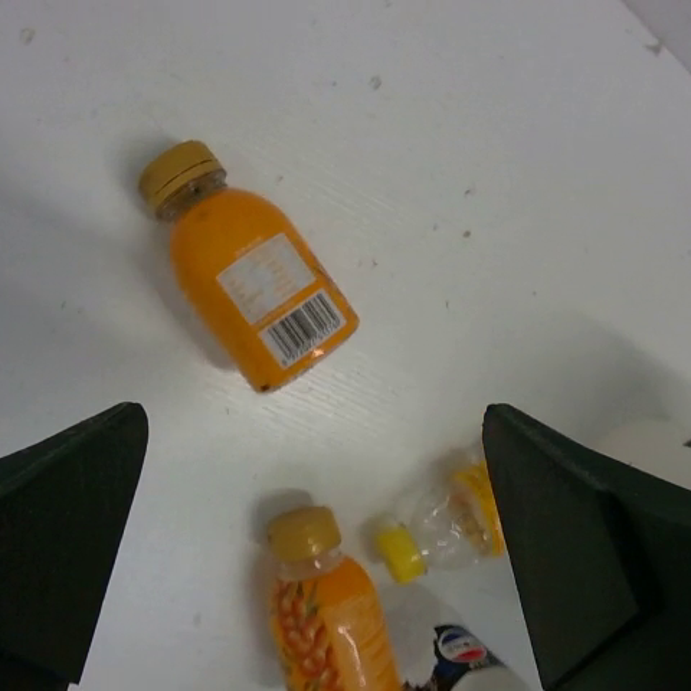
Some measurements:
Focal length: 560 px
If the yellow cap seen at (184, 161) slid a bit leftward in the camera's view, would the room between it and the gripper become larger or smaller? -> Larger.
In top-left-origin pixel coordinates, is the y of the bottle seen at (252, 279) minus the y of the yellow cap seen at (184, 161) positive or negative? -> Positive.
Would swinging the camera left bring the yellow cap seen at (184, 161) closer to the middle of the image? -> Yes.
